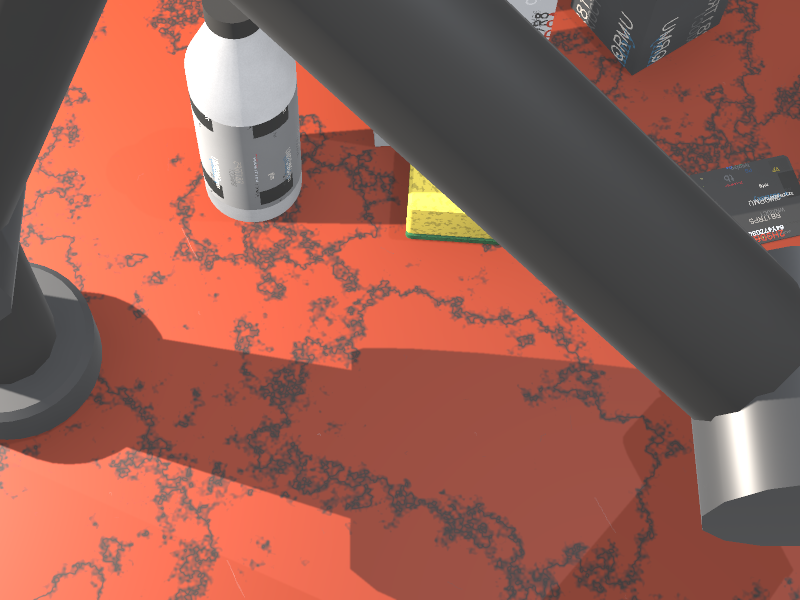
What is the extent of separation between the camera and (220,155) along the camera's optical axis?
77.1cm

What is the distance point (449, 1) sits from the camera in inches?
15.70

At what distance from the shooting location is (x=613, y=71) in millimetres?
889

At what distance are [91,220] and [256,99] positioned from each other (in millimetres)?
163

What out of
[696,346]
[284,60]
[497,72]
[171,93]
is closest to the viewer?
[497,72]

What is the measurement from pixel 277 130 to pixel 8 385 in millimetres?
196

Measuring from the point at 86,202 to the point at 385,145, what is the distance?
0.181 m

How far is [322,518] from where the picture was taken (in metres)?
0.761

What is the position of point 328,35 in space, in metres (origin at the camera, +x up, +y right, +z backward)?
(0.074, -0.020, -0.398)

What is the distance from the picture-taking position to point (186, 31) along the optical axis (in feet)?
2.921

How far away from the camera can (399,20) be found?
39.5 centimetres

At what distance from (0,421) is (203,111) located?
7.64 inches

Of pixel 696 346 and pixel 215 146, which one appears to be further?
pixel 215 146

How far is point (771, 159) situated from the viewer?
0.865m

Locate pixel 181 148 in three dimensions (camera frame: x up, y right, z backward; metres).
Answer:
(0.091, -0.131, -0.854)

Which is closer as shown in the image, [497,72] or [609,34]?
[497,72]

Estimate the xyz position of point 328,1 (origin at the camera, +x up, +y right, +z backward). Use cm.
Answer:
(8.2, -2.0, -39.3)

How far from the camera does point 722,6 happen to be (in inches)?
34.87

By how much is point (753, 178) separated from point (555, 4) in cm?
19.3

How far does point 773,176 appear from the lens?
86.0 centimetres

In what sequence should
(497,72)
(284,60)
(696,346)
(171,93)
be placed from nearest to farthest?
1. (497,72)
2. (696,346)
3. (284,60)
4. (171,93)

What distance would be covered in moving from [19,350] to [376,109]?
0.372 m
